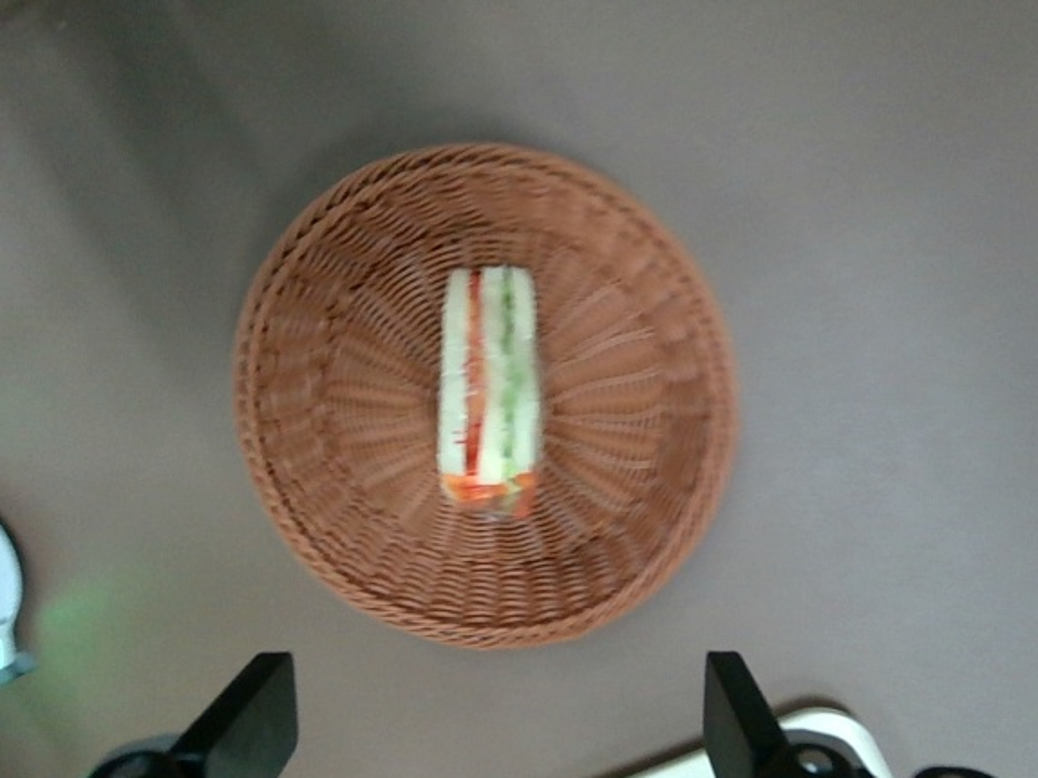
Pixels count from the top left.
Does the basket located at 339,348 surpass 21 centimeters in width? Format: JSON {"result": true}
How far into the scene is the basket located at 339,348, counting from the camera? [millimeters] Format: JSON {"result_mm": 439}
